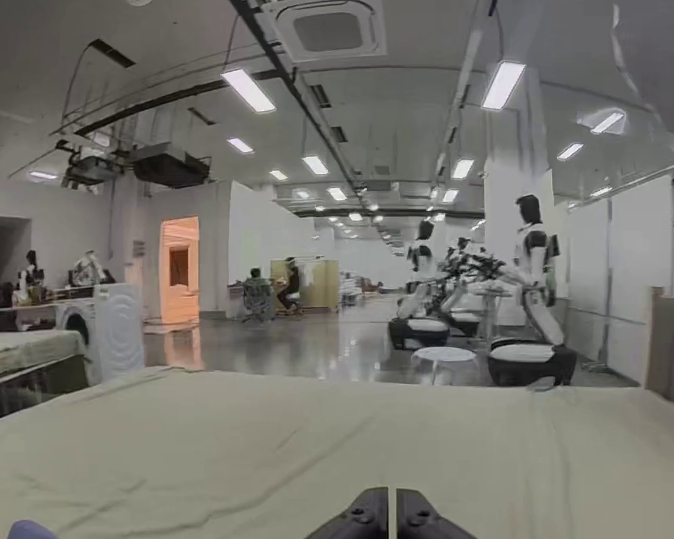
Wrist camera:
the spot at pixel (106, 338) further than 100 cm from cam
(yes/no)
Yes
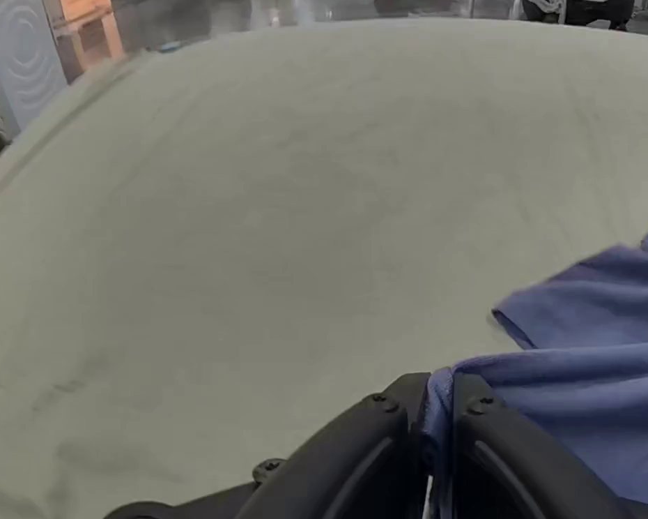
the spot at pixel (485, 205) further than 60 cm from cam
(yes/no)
No
